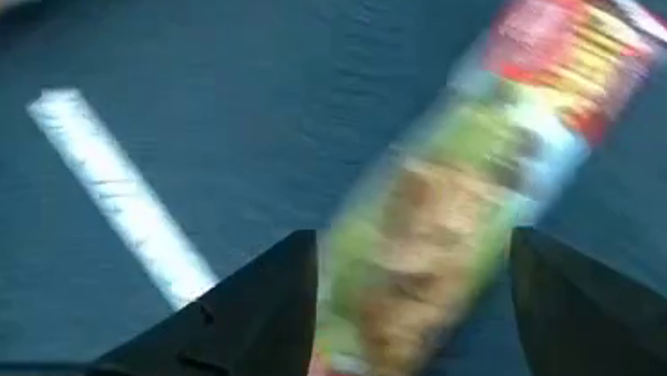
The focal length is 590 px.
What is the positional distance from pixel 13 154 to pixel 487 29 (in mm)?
147

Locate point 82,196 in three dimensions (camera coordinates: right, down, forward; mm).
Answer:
(-72, 2, 173)

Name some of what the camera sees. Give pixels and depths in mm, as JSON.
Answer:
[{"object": "multicoloured granola bar", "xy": [485, 187], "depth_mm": 133}]

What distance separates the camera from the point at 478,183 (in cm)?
13.3

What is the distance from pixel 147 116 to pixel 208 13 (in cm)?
3.9

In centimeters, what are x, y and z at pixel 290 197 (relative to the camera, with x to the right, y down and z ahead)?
(-1.1, 0.2, 15.8)

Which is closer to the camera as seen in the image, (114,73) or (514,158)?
(514,158)

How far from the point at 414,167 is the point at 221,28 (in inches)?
3.34

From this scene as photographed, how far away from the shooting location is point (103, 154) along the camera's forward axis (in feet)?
0.58

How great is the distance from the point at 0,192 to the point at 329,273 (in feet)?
0.36

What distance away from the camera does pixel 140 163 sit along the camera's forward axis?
0.17 metres

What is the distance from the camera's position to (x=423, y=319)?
12.8 centimetres

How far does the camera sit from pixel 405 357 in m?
0.13

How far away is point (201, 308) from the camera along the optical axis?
7.5 cm

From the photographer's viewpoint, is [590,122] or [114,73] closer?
[590,122]

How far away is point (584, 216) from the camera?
139 mm

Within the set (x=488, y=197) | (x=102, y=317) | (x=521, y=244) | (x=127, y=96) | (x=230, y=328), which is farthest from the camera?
(x=127, y=96)

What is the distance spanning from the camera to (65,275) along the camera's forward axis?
0.17 m
